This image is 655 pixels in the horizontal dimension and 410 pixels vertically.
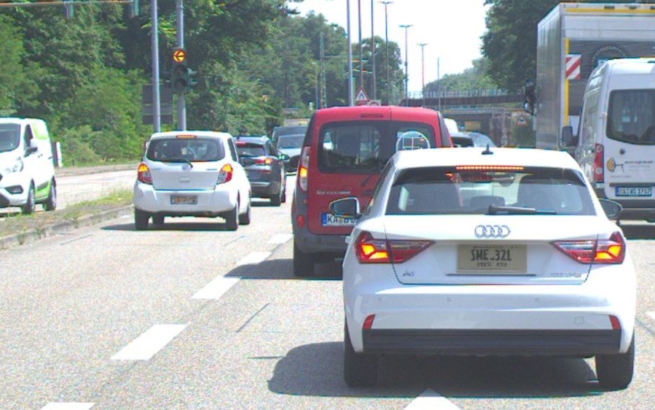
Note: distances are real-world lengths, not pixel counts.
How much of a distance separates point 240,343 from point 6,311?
11.6ft

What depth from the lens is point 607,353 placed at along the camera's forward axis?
14098mm

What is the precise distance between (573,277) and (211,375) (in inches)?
100

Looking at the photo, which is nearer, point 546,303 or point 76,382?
point 546,303

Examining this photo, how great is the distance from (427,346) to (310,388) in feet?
3.06

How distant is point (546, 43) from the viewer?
44.4 meters

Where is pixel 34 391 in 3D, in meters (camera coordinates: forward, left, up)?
(14.48, 1.69, -1.07)

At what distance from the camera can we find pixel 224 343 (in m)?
17.7

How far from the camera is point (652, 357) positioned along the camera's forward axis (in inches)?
657

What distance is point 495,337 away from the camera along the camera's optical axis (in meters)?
14.0

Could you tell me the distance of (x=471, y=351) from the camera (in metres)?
14.0

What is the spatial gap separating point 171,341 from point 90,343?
573 mm

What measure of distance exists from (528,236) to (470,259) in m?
0.36

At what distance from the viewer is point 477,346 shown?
14.0 m

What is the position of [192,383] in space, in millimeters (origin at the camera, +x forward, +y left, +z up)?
(14767, 795, -1041)

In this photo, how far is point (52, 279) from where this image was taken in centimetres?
2461

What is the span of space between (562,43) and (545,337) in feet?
101

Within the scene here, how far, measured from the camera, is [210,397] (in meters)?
14.1

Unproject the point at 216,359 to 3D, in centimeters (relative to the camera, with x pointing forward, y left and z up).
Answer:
(1648, 73, -101)
